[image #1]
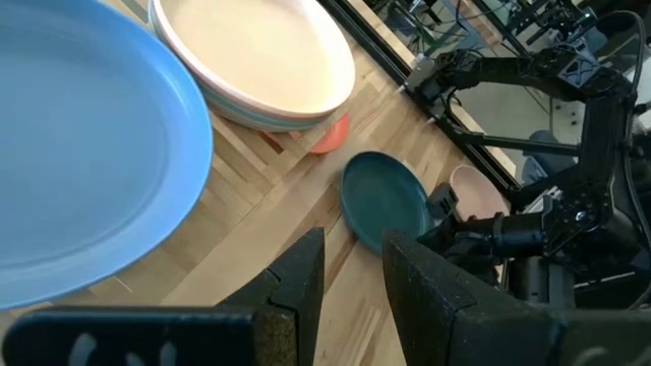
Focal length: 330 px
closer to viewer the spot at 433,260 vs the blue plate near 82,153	The spot at 433,260
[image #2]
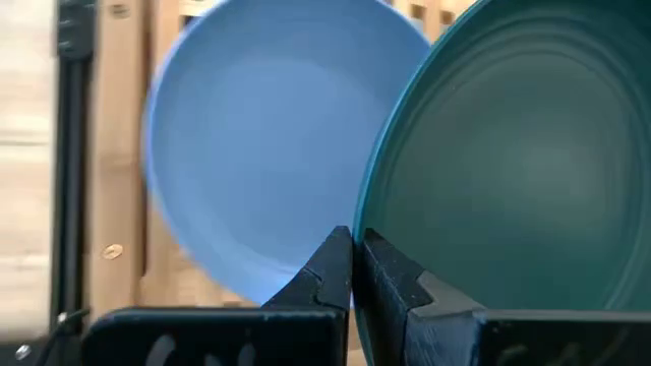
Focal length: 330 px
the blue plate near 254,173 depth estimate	8.1 inches
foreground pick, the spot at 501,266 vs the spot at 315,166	The spot at 501,266
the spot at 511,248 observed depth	5.4 inches
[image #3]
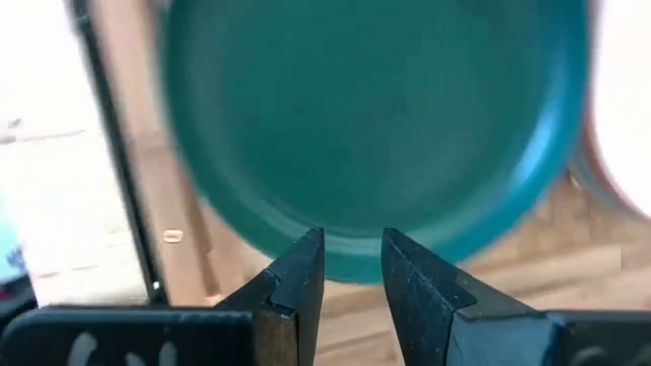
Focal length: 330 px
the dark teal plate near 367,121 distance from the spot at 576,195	14.8 inches
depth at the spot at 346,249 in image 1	19.5 inches
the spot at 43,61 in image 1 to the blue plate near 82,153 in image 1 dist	2.6 inches
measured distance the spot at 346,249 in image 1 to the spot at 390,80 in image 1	18.6 inches
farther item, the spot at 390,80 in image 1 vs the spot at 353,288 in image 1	The spot at 390,80 in image 1
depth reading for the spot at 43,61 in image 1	7.9 inches
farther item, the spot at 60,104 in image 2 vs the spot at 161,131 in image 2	The spot at 60,104 in image 2
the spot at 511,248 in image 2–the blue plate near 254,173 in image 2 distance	5.7 inches
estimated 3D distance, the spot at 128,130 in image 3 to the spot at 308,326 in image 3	6.2 inches
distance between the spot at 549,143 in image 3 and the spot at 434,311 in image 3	5.7 inches
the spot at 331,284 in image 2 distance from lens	2.6 inches
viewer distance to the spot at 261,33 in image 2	7.9 inches
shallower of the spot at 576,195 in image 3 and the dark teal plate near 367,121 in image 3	The dark teal plate near 367,121 in image 3
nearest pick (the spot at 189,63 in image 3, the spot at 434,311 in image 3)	The spot at 434,311 in image 3
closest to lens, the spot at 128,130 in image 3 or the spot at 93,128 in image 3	The spot at 128,130 in image 3
